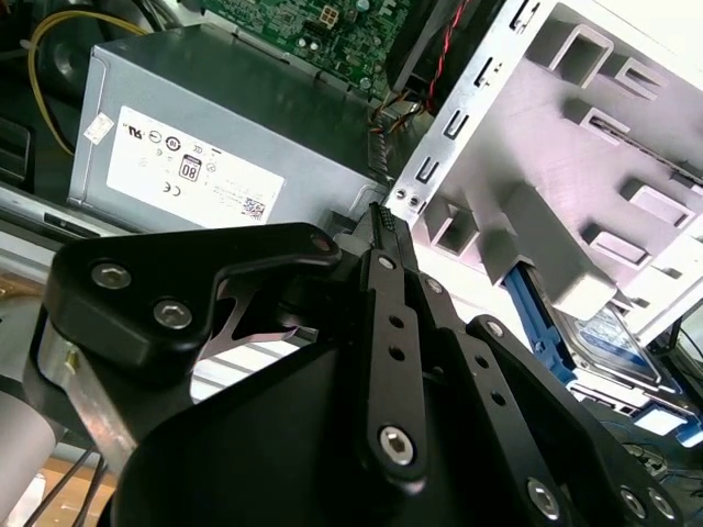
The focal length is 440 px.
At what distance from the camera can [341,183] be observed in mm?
204

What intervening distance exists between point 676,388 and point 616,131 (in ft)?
0.610

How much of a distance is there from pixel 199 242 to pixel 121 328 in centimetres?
3.0

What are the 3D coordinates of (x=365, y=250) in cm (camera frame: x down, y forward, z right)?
(-0.3, 13.3, 0.5)

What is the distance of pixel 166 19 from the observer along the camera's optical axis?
30.4cm

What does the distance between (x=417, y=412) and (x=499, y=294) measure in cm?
38.0

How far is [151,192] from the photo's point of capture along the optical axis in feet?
0.689

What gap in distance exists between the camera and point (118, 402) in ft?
0.221

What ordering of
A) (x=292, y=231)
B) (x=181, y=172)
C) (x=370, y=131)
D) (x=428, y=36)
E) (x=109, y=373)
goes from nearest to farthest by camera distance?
(x=109, y=373), (x=292, y=231), (x=428, y=36), (x=181, y=172), (x=370, y=131)

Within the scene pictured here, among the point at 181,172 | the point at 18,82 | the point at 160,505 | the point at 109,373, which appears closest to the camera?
the point at 160,505

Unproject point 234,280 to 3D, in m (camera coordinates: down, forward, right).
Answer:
(0.004, 0.092, -0.024)

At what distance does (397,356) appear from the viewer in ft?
0.281

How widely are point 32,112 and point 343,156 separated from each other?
232mm

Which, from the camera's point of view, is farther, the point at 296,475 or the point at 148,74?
the point at 148,74

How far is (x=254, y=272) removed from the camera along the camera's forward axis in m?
0.095

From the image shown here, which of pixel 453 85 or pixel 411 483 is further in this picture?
pixel 453 85

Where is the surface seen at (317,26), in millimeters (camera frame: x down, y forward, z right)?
(-157, 290, -22)

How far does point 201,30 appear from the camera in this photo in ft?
0.904

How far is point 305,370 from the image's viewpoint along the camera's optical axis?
0.264 feet

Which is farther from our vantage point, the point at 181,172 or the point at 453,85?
the point at 181,172

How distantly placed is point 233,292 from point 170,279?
16 mm

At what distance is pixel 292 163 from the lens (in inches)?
7.87

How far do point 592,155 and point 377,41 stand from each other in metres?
0.194
